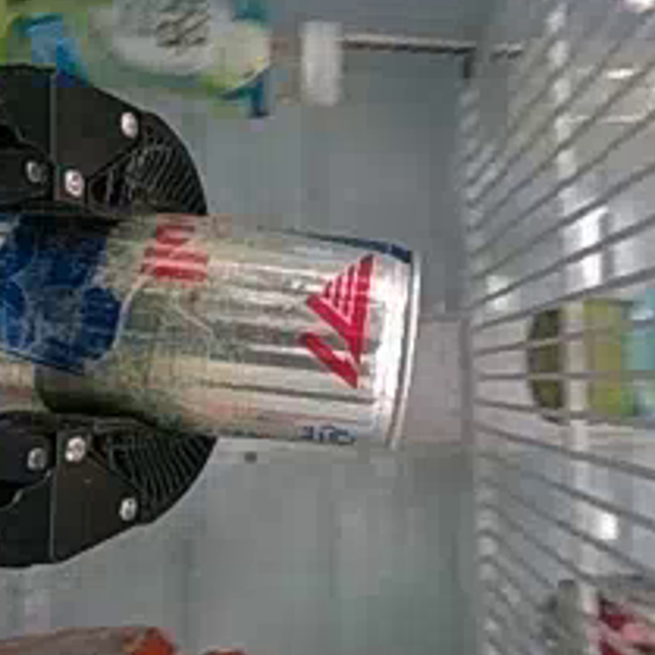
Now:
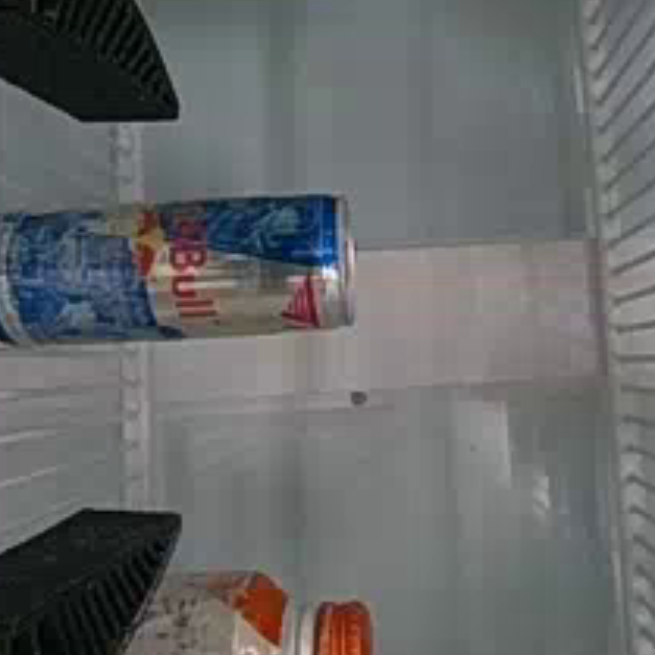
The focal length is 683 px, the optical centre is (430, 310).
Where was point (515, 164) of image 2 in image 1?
hidden
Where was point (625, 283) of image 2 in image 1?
[486, 365]
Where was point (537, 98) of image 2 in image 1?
[422, 195]
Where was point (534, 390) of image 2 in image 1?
[408, 451]
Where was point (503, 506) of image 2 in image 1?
[376, 554]
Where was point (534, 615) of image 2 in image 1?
[400, 651]
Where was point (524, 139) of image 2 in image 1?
[409, 230]
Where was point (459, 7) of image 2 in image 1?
[357, 111]
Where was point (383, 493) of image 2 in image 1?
[269, 543]
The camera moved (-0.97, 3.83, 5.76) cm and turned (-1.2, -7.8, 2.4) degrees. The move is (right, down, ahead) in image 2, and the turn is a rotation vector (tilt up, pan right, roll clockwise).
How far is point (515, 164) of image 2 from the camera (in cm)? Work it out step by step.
Match in image 1: hidden, so can't triangulate
Depth: about 41.9 cm
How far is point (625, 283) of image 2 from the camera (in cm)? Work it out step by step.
Match in image 1: (486, 365)
Lens distortion: small
Without the rotation = (486, 365) rotated by (1.2, 7.8, -2.4) degrees = (583, 347)
Shift in y = 347 - 283 = 64 px
Pixels from centre = 347 - 310 = 37 px
Depth = (focal length * move down - pixels from centre * move ahead) / shift = (683 * 3.83 - 37 * 5.76) / 64 = (2615.89 - 213.12) / 64 = 2402.77 / 64 = 37.5 cm
